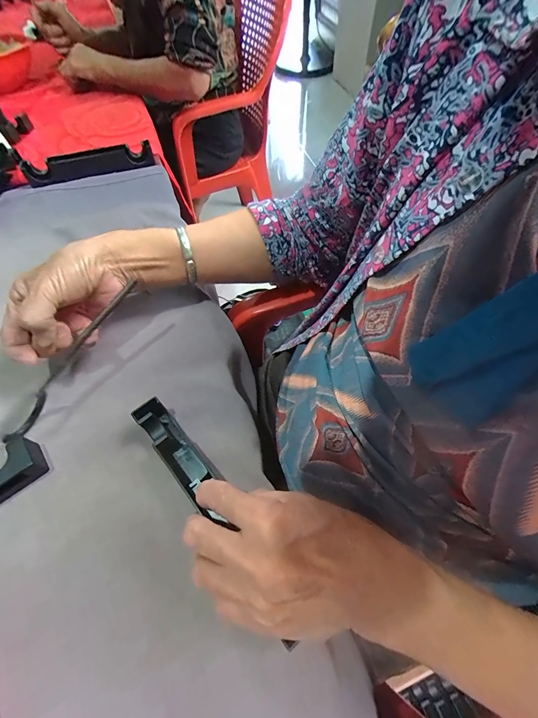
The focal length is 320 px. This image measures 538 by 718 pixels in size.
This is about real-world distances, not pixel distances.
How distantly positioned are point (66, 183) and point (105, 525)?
51.3 centimetres

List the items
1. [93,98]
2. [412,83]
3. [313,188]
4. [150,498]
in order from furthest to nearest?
[93,98] > [313,188] > [150,498] > [412,83]

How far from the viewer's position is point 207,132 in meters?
0.795

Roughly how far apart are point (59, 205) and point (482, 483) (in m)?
0.604

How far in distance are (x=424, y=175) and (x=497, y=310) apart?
0.093m

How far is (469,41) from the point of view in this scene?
160mm

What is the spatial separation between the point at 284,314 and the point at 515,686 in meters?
0.353

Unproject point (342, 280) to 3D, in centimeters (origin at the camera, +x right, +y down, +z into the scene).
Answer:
(6.6, -7.1, 28.5)

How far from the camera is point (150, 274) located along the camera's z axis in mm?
315

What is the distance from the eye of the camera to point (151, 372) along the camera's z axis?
12.57 inches

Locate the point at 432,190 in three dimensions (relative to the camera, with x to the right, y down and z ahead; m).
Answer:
(0.094, -0.097, 0.182)

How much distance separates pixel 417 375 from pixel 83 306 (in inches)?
11.89

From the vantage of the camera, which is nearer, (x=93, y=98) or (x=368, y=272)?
(x=368, y=272)

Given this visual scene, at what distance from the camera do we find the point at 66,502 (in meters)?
0.255

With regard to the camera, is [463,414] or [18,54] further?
[18,54]

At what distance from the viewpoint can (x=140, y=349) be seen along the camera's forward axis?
13.16 inches

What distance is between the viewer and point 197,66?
2.009 feet

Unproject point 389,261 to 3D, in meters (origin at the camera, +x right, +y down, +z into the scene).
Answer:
(0.081, -0.065, 0.212)

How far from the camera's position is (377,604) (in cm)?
17.4

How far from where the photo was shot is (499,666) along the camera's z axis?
0.169 m

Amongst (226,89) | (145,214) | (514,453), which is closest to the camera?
(514,453)

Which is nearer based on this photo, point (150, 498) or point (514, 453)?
point (514, 453)

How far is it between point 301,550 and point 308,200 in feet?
0.980
